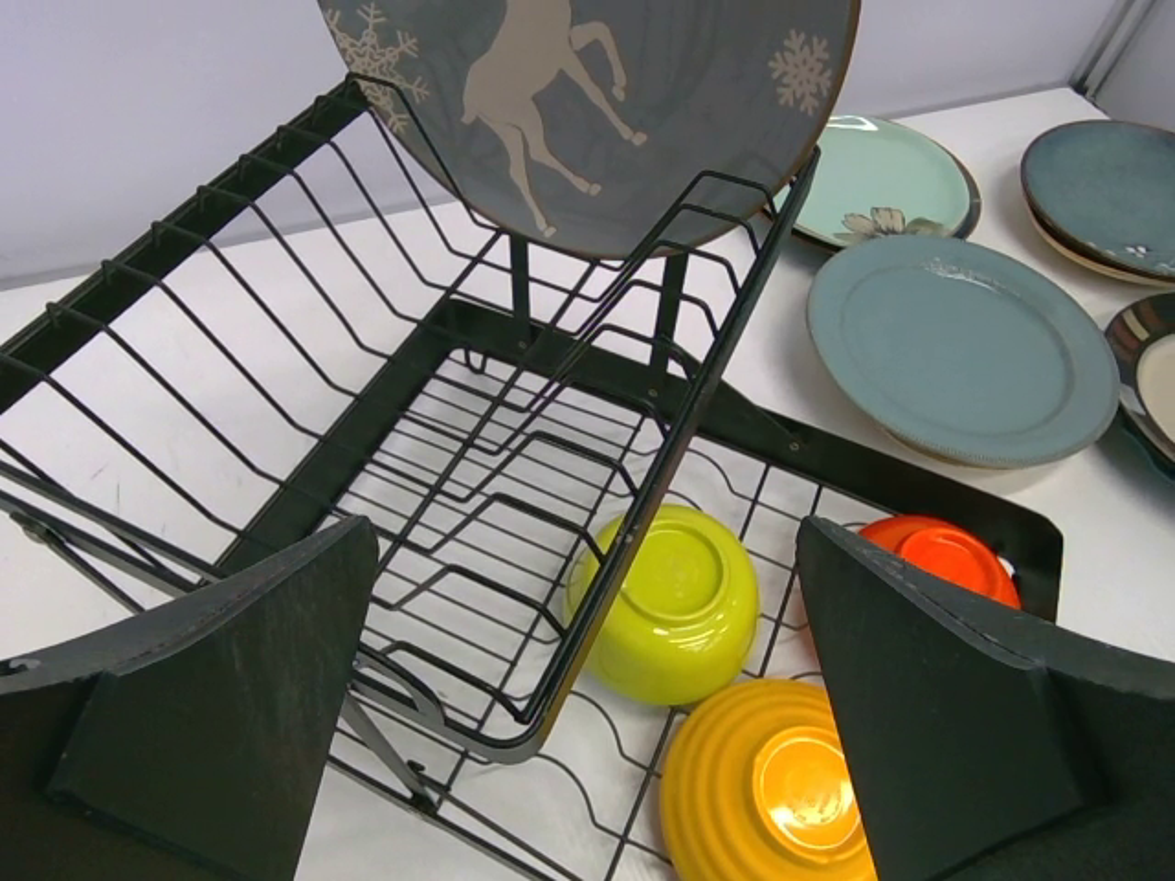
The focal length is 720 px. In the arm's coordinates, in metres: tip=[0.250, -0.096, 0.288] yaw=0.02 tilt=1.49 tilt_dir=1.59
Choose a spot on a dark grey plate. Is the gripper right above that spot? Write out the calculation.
Dark grey plate: at (573, 114)
Where the gripper would land: (585, 603)
Gap right in the picture ~ -0.006 m
Gap up in the picture ~ 0.205 m
Picture right, in the arm's axes = (cos(yaw), sin(yaw)) = (cos(0.02), sin(0.02)) = (1.000, 0.020)
Picture up, in the arm's axes = (-sin(yaw), cos(yaw)) = (-0.020, 1.000)
Move = gap right * picture right + gap up * picture up = -0.006 * (1.000, 0.020) + 0.205 * (-0.020, 1.000) = (-0.010, 0.205) m
Goal = tip + move = (0.250, -0.096) + (-0.010, 0.205) = (0.240, 0.109) m
Length of the move = sqrt((-0.010)**2 + 0.205**2) = 0.205 m
Lined up (within 0.02 m)? 0.205 >= 0.02, so no
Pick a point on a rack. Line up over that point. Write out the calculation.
Rack: at (463, 384)
Where the gripper would land: (585, 603)
Gap right in the picture ~ -0.089 m
Gap up in the picture ~ 0.261 m
Picture right, in the arm's axes = (cos(yaw), sin(yaw)) = (cos(0.02), sin(0.02)) = (1.000, 0.020)
Picture up, in the arm's axes = (-sin(yaw), cos(yaw)) = (-0.020, 1.000)
Move = gap right * picture right + gap up * picture up = -0.089 * (1.000, 0.020) + 0.261 * (-0.020, 1.000) = (-0.094, 0.259) m
Goal = tip + move = (0.250, -0.096) + (-0.094, 0.259) = (0.156, 0.163) m
Length of the move = sqrt((-0.094)**2 + 0.259**2) = 0.276 m
Lined up already (within 0.02 m)? 0.276 >= 0.02, so no
